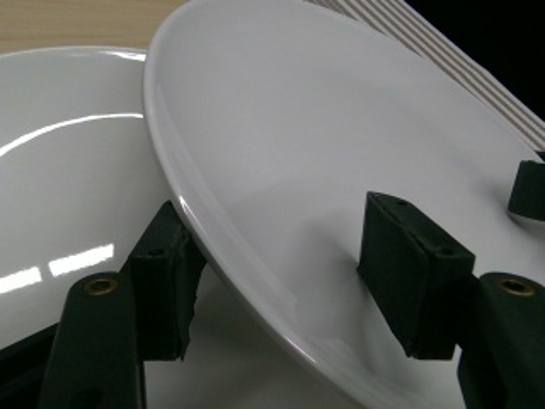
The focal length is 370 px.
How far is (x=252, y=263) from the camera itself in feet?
0.303

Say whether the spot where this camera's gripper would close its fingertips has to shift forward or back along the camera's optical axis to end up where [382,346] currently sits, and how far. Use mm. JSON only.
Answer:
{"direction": "back", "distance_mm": 26}

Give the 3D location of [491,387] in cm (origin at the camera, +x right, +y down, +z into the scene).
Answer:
(3.6, 3.0, 6.2)

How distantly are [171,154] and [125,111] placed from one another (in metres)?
0.084

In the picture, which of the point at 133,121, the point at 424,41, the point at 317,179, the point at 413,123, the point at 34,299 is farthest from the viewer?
the point at 424,41

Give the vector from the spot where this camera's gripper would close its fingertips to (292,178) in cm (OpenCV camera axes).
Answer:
(0.3, -1.6, 0.9)

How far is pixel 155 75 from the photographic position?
0.093 metres

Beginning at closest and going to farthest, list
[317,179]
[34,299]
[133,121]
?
[34,299] < [317,179] < [133,121]

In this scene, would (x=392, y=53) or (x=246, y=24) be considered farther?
(x=392, y=53)

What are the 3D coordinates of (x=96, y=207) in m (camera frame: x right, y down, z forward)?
(-0.064, 0.001, 0.130)

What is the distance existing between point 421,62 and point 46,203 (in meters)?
0.196

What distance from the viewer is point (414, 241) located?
74 mm

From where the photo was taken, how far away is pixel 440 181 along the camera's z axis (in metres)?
0.177

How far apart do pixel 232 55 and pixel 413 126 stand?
0.100 m

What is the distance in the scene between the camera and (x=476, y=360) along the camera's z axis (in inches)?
2.60

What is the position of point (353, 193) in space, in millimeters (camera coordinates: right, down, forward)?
(29, -4, 137)

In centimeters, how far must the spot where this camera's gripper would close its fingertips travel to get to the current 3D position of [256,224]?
1.7

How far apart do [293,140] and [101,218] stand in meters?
0.076

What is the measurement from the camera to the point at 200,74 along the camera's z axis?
0.118 m

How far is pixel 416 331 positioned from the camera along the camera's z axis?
0.072 metres

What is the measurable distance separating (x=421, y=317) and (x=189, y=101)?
82mm

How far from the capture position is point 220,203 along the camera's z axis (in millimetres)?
97

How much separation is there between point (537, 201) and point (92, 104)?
0.189 meters

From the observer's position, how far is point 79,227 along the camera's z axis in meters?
0.123

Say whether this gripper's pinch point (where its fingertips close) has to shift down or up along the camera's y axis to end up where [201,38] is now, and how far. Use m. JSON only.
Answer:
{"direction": "up", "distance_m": 0.064}

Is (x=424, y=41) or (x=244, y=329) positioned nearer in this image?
(x=244, y=329)

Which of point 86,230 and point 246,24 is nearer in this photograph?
point 86,230
